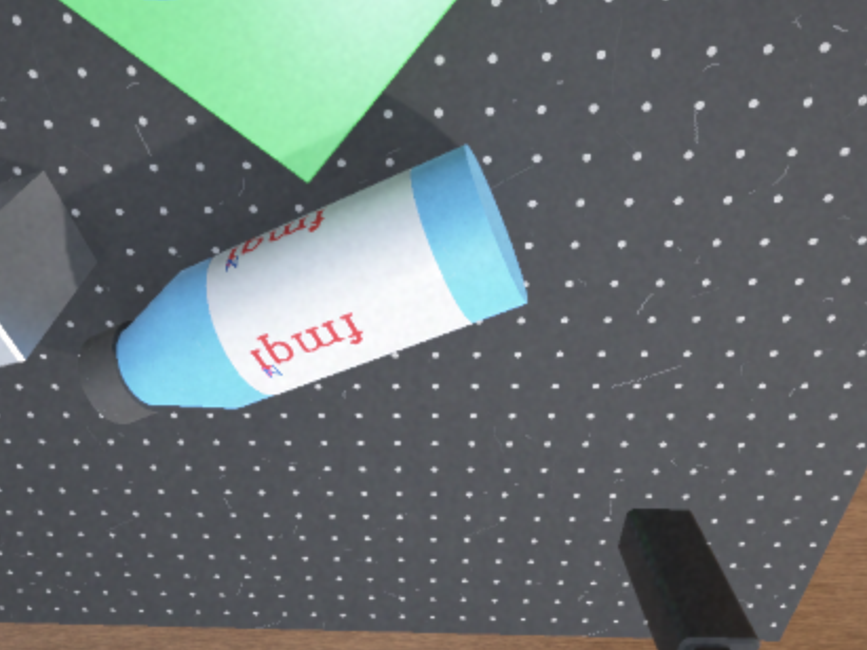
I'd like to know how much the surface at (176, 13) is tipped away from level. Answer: ~0 degrees
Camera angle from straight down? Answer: ~35 degrees
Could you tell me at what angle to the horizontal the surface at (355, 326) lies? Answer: ~2 degrees
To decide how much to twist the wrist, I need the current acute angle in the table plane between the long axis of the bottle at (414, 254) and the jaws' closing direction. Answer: ~27 degrees
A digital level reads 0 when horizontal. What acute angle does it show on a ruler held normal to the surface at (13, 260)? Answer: ~0 degrees
